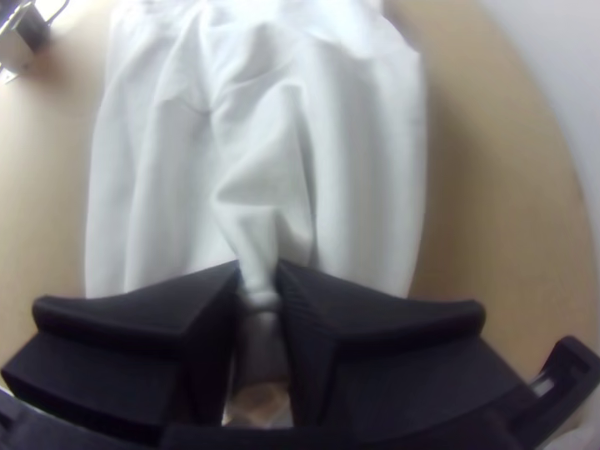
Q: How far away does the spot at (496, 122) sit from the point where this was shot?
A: 0.23 meters
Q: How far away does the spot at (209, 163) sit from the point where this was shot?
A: 0.16 meters
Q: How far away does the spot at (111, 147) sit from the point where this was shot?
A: 0.17 meters
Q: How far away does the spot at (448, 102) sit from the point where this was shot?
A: 0.22 meters
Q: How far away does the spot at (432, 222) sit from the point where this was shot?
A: 0.19 meters
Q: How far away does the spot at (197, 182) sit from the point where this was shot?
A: 0.15 meters
